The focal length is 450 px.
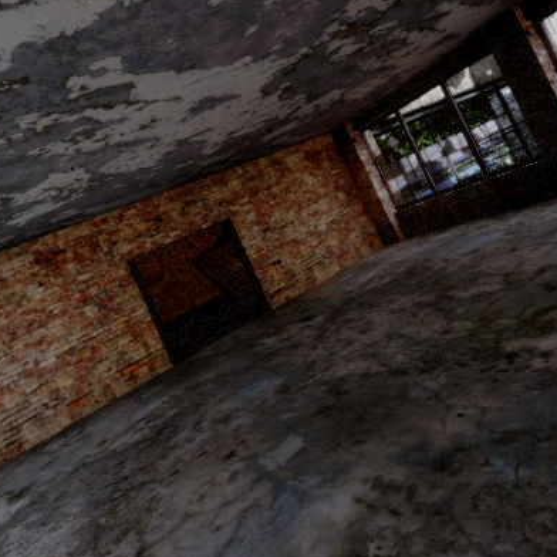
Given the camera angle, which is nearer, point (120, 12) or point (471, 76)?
point (120, 12)

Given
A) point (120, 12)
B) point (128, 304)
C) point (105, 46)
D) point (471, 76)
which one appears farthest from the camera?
point (471, 76)

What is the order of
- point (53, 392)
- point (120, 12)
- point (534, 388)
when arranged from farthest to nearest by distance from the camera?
point (53, 392) → point (534, 388) → point (120, 12)

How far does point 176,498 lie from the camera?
12.4 ft

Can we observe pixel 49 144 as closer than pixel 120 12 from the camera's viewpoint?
No

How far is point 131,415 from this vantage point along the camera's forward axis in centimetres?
678

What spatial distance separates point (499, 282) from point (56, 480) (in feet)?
18.1

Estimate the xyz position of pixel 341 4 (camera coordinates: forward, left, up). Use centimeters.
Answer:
(393, -59, 254)

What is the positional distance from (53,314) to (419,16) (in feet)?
24.3

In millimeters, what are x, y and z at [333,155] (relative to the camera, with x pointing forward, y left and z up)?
(11323, -1377, 3174)

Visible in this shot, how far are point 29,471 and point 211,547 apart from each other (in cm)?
460

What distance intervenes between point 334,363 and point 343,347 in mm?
418

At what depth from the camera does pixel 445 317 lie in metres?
4.94

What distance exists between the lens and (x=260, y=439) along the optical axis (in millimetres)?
4116

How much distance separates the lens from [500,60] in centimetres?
742

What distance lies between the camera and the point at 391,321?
5.60 metres

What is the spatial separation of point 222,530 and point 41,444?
5.74m

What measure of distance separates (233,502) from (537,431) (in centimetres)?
197

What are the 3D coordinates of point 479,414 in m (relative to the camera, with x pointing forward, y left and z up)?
(3.07, -1.24, -0.81)

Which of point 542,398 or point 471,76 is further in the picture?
point 471,76

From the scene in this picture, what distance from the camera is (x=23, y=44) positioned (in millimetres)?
2446

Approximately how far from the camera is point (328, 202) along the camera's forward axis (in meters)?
11.1

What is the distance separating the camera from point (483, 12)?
21.2ft
